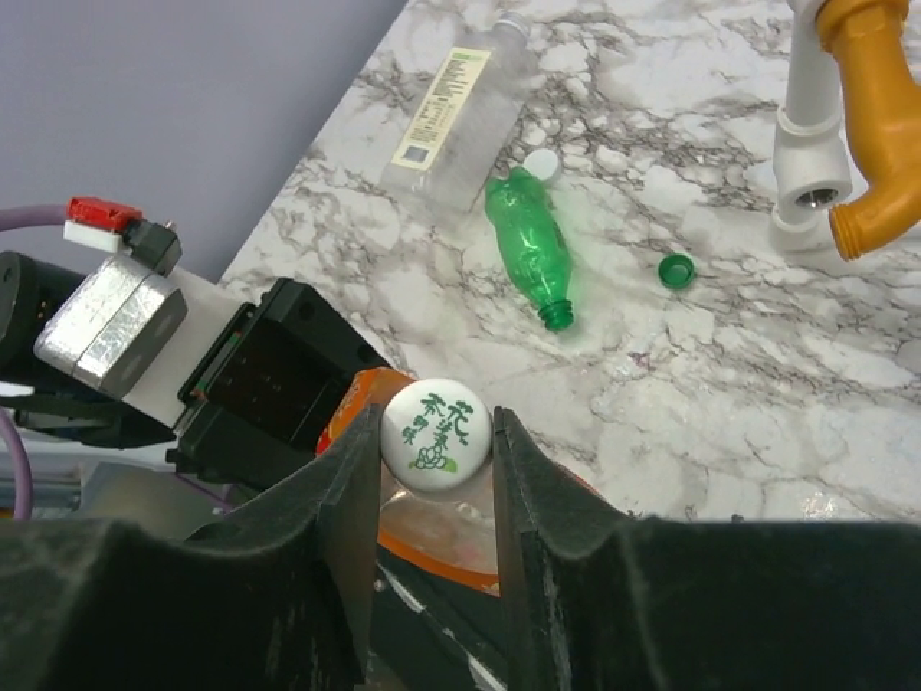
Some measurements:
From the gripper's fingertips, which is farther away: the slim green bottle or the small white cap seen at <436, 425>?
slim green bottle

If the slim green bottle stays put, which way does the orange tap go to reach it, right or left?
left

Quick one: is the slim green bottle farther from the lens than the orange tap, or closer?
farther

